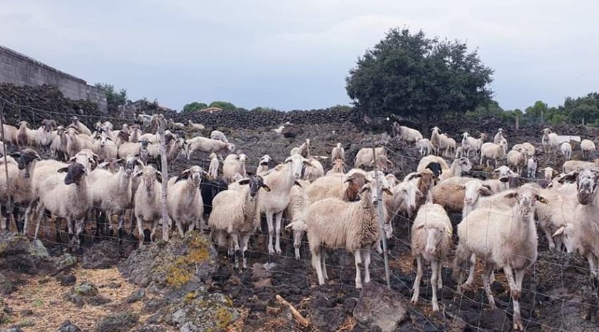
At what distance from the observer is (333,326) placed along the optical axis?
7.33 meters

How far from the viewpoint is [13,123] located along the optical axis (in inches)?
871

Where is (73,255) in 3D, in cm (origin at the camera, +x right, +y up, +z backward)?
(-414, -165, -969)

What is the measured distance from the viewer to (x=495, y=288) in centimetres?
895

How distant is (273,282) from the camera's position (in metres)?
9.02

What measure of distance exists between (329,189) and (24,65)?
65.2 feet

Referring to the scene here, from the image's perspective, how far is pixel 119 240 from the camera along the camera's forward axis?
11322mm

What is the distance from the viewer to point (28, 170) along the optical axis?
1166 cm

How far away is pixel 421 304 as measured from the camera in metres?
8.18

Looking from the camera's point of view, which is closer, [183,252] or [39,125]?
[183,252]

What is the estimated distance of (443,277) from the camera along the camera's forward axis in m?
9.51

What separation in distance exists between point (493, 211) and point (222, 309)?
15.9 ft

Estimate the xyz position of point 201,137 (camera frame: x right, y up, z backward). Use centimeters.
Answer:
(-508, 146, -2730)

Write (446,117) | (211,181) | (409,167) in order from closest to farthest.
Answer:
(211,181), (409,167), (446,117)

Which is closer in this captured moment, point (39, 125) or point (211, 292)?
point (211, 292)

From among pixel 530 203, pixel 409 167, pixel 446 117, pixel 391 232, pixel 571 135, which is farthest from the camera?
pixel 446 117

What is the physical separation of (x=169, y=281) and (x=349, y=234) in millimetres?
3026

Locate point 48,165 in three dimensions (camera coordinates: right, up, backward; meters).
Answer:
(-6.03, 0.02, -12.72)

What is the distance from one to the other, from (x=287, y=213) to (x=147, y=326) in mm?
5761

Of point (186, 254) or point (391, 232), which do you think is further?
point (391, 232)

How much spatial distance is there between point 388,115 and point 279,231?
2981cm

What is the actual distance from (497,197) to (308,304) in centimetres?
413

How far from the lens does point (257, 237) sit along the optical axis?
488 inches
